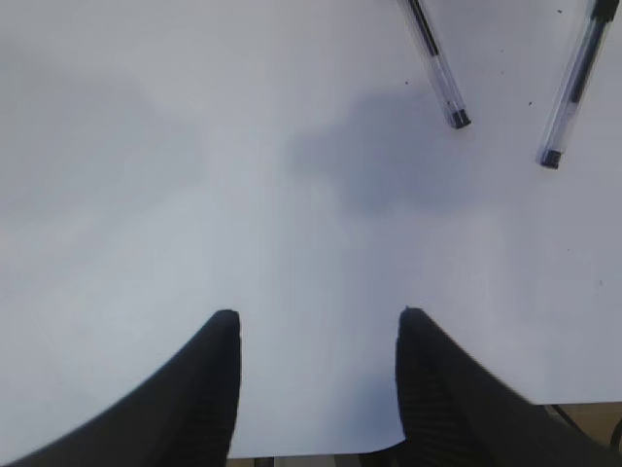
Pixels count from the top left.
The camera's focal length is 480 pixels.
<question>Is the pen near <577, 83> still farther away than 30 cm along the line the tool tip is pointing? Answer yes or no.</question>
<answer>no</answer>
<question>Vertically, in the tool's frame, how far is it from the tool tip's line to the pen near <577, 83>?</question>
<answer>4.7 cm up</answer>
<question>I'm aiming for the pen near <577, 83>: left or right from here?</question>
<answer>right</answer>
